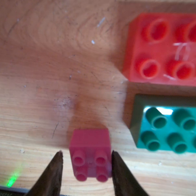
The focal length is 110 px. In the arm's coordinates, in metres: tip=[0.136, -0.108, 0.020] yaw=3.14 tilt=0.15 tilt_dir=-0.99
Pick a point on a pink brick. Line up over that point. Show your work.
Pink brick: pixel (90, 144)
Where the gripper would land: (84, 156)
Error right in the image ~ 0.005 m
Error up in the image ~ 0.019 m
Image right, in the arm's axes = (cos(yaw), sin(yaw)) = (cos(3.14), sin(3.14)) = (-1.000, 0.002)
Image up, in the arm's axes = (-sin(yaw), cos(yaw)) = (-0.002, -1.000)
Move = error right * image right + error up * image up = 0.005 * (-1.000, 0.002) + 0.019 * (-0.002, -1.000) = (-0.005, -0.019) m
Target = tip + move = (0.136, -0.108) + (-0.005, -0.019) = (0.131, -0.127) m
Length of the move = sqrt((-0.005)**2 + (-0.019)**2) = 0.01965 m
Lined up before moving (within 0.02 m)? 0.01965 < 0.02, so yes
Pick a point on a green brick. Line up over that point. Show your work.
Green brick: pixel (187, 129)
Where the gripper would land: (84, 156)
Error right in the image ~ 0.065 m
Error up in the image ~ 0.038 m
Image right, in the arm's axes = (cos(yaw), sin(yaw)) = (cos(3.14), sin(3.14)) = (-1.000, 0.002)
Image up, in the arm's axes = (-sin(yaw), cos(yaw)) = (-0.002, -1.000)
Move = error right * image right + error up * image up = 0.065 * (-1.000, 0.002) + 0.038 * (-0.002, -1.000) = (-0.065, -0.038) m
Target = tip + move = (0.136, -0.108) + (-0.065, -0.038) = (0.071, -0.146) m
Length of the move = sqrt((-0.065)**2 + (-0.038)**2) = 0.075 m
Lined up before moving (within 0.02 m)? 0.075 >= 0.02, so no
